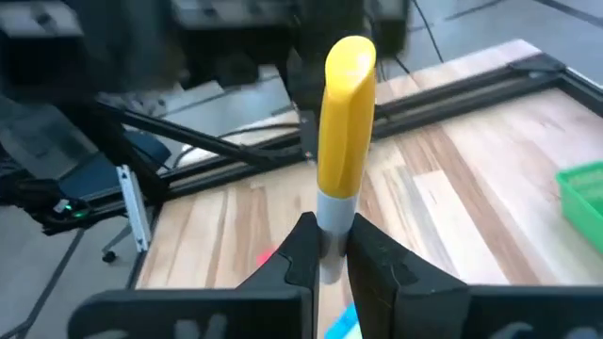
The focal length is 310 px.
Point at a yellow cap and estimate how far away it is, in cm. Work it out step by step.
Pixel: (349, 99)
Opposite edges: (321, 114), (372, 119)
Size in the image = √((372 − 321)² + (119 − 114)²) = 51 px
Physical size ≈ 1.1 cm
Distance = focal length × physical size ÷ size in the image = 310 × 1.1 ÷ 51 = 6.7 cm
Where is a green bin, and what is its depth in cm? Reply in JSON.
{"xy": [580, 179], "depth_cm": 32.5}
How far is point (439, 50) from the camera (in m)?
2.32
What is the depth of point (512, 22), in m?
2.26
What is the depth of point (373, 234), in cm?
8.6
